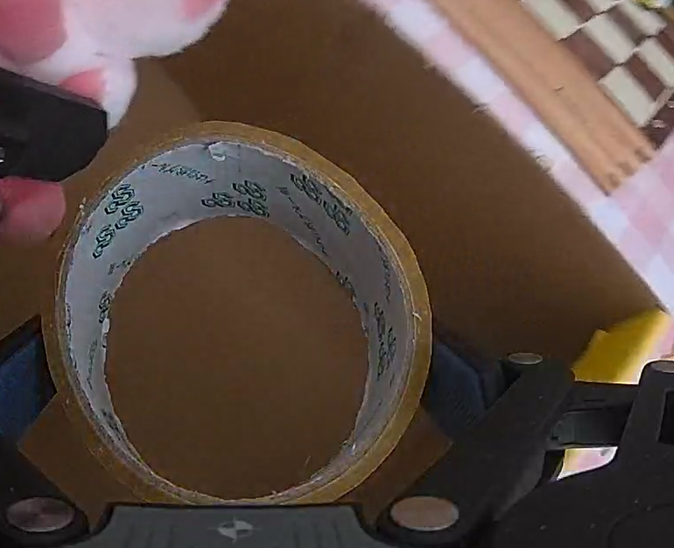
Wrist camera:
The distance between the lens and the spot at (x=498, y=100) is 34.9 cm.
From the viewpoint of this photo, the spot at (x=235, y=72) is 23.7 cm away.
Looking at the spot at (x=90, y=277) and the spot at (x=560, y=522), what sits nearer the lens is the spot at (x=560, y=522).
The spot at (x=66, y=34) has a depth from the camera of 9.9 cm.
